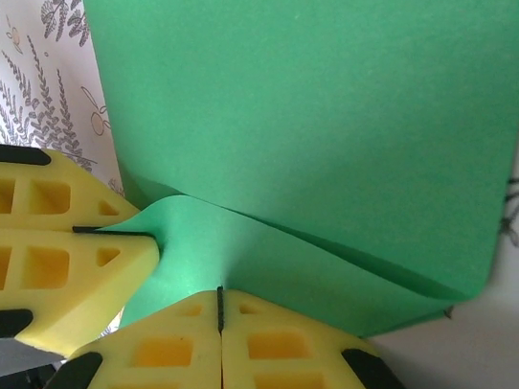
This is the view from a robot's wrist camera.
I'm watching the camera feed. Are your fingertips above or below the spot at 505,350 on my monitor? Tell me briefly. In the image, the fingertips are above the spot at 505,350.
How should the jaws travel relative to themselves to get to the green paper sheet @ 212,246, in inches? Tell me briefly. Should be 0.1 inches left, 0.6 inches up and 0.2 inches forward.
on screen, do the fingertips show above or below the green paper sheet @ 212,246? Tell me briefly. The fingertips appear below the green paper sheet @ 212,246 in the photo.
